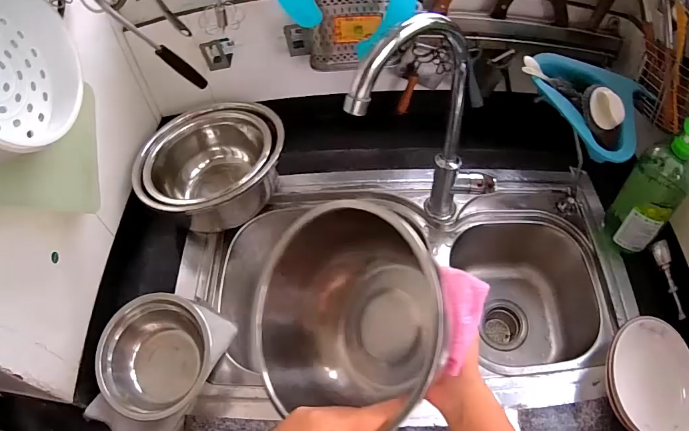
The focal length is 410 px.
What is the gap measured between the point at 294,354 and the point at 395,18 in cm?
42.4

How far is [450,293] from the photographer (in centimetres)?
33.4

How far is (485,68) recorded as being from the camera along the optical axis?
777 mm

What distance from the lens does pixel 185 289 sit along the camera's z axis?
64.0cm

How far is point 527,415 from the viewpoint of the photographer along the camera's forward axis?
48.7 centimetres

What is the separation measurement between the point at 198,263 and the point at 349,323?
361 mm

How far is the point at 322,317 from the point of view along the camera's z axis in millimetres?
421

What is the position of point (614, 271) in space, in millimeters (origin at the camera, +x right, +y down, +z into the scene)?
(489, 82, 618)

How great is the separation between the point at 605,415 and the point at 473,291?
389 mm

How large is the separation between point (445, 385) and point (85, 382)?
0.520 metres

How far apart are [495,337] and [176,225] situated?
0.713m

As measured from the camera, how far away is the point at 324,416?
0.936ft

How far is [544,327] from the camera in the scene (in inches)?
29.42

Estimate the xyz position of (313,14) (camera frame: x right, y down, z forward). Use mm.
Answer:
(-35, -253, 468)

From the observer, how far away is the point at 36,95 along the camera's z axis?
0.382 meters

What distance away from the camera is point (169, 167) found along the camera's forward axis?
27.88 inches

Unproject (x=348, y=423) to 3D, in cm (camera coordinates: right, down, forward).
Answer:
(0.5, 15.4, 27.6)
